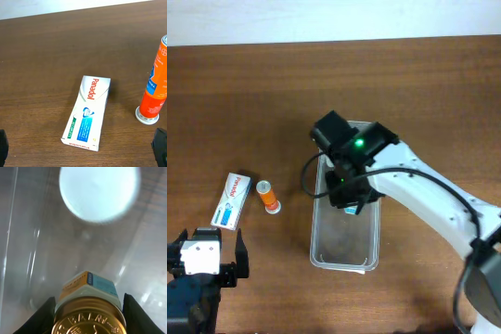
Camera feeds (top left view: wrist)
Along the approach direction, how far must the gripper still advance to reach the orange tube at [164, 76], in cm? Roughly 7.5 cm.
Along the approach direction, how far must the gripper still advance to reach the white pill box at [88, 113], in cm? Roughly 10.8 cm.
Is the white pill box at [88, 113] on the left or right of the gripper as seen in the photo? Right, I think.
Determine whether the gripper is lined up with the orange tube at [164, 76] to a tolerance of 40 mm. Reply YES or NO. NO
